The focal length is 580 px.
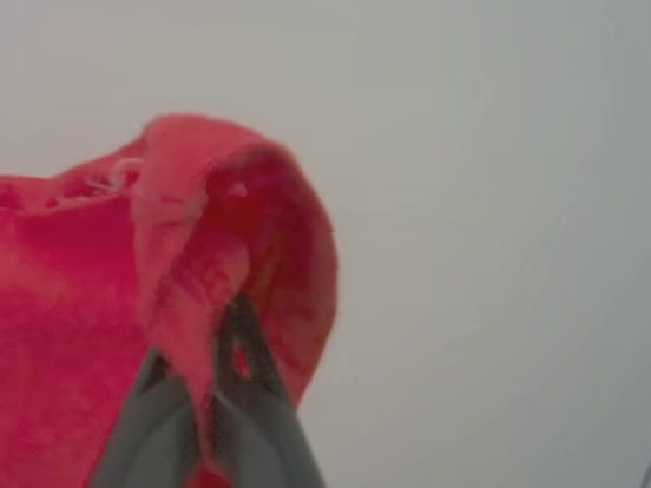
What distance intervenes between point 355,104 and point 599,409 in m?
0.202

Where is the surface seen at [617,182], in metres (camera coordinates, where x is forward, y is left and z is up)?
(0.293, -0.131, 0.028)

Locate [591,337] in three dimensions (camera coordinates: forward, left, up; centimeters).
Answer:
(31.6, -13.0, -4.7)

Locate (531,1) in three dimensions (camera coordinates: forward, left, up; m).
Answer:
(0.333, -0.107, 0.129)

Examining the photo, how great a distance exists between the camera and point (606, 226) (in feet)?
0.981

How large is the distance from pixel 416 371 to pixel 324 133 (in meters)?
0.137

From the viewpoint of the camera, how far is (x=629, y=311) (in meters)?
0.312

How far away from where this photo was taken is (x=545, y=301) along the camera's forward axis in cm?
31.2

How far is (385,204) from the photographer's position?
300 mm

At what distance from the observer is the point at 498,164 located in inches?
11.53

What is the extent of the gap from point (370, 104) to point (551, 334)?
148mm

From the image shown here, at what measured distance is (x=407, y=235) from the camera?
30.5 cm

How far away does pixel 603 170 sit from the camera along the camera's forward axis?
292 millimetres

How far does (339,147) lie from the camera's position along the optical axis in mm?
296

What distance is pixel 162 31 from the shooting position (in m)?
0.340
